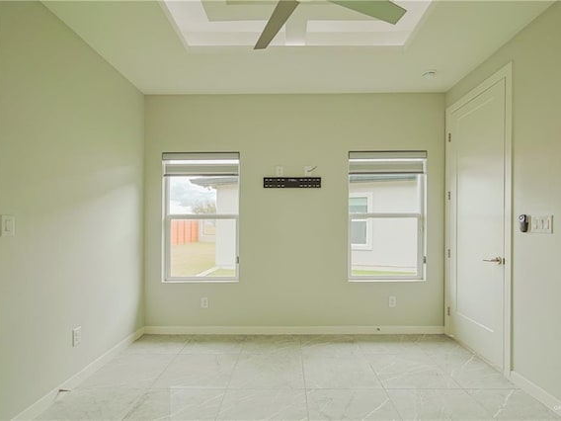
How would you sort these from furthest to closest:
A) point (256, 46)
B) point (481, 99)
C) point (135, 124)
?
point (135, 124)
point (481, 99)
point (256, 46)

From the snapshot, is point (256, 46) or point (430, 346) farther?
point (430, 346)

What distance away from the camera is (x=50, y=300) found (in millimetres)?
2288

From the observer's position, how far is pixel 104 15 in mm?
2278

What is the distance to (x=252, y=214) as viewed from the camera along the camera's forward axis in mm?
3609

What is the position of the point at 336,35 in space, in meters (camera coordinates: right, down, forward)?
(0.48, -1.50, 2.73)

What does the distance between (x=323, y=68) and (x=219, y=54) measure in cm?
94

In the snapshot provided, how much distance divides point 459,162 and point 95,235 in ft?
11.5

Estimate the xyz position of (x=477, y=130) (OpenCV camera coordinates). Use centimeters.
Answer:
(183, -74, 289)

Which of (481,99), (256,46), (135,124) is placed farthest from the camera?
(135,124)

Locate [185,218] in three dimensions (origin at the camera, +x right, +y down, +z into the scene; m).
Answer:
(-1.09, 0.10, 3.75)

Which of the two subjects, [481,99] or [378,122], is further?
[378,122]

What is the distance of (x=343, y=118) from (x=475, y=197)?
1.59 meters

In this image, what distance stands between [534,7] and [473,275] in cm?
217

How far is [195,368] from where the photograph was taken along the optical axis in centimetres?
281

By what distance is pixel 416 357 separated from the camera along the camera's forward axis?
2923 millimetres

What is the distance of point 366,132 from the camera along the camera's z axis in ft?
11.7

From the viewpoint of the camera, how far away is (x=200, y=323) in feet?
11.9

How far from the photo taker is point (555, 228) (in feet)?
6.69

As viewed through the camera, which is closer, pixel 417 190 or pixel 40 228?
pixel 40 228

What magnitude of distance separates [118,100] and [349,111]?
2.37 meters

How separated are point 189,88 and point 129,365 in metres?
2.77

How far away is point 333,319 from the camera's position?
3563 mm
